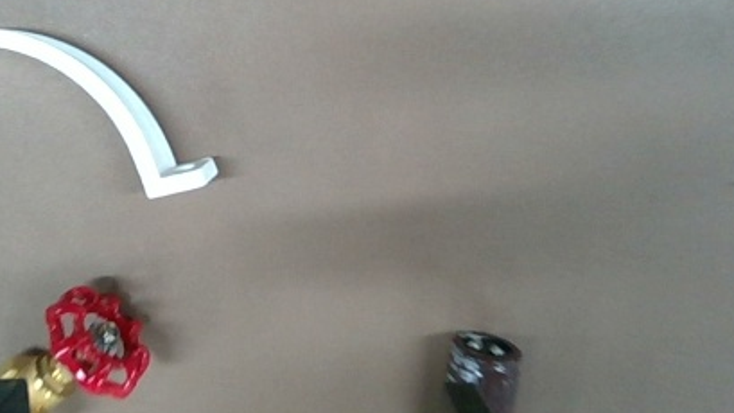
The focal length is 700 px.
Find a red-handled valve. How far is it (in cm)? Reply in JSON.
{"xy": [96, 338], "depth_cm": 29.1}
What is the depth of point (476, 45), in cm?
29.9
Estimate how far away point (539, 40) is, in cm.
29.8
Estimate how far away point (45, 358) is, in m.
0.308
